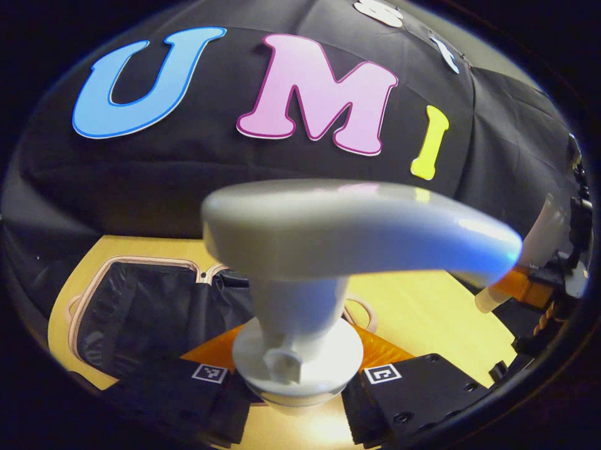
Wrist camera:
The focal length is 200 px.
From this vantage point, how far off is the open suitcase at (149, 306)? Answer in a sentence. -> That's 24.5 centimeters.
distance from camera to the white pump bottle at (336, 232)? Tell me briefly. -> Close to 4.3 centimeters.
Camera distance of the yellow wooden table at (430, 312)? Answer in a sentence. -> It's 40.1 centimeters away.
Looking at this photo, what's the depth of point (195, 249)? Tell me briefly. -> 50.8 centimeters or so.
